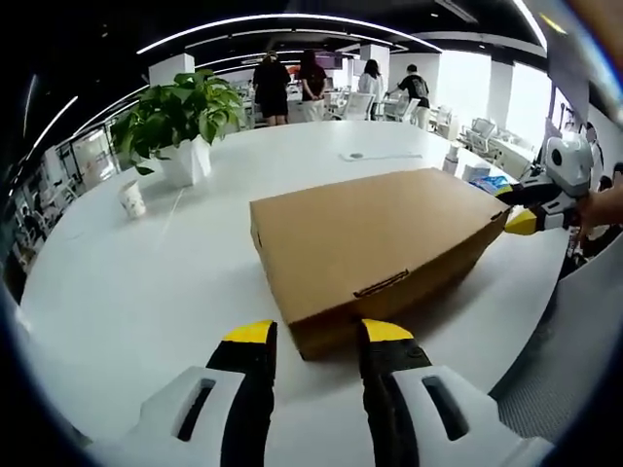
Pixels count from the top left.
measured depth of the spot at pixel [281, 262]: 131 millimeters
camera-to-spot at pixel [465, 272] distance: 244 millimeters
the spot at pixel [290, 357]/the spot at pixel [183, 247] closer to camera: the spot at pixel [290, 357]
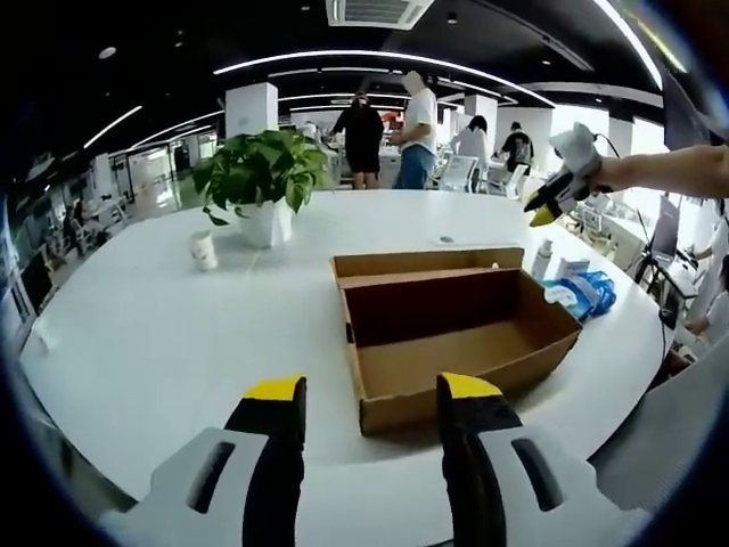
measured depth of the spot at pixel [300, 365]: 293 millimeters
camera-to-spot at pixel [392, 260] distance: 458 millimeters
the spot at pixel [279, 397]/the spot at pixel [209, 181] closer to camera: the spot at pixel [279, 397]
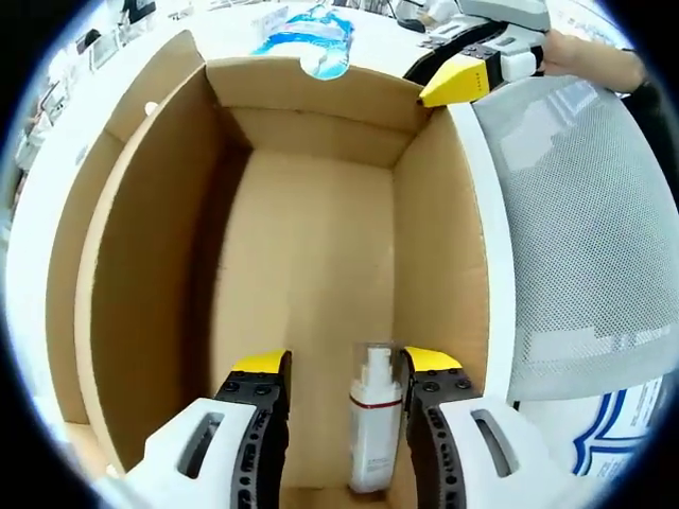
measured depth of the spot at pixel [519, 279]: 211 millimeters
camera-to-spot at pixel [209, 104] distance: 102 millimeters
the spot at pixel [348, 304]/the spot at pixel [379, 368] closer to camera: the spot at pixel [379, 368]
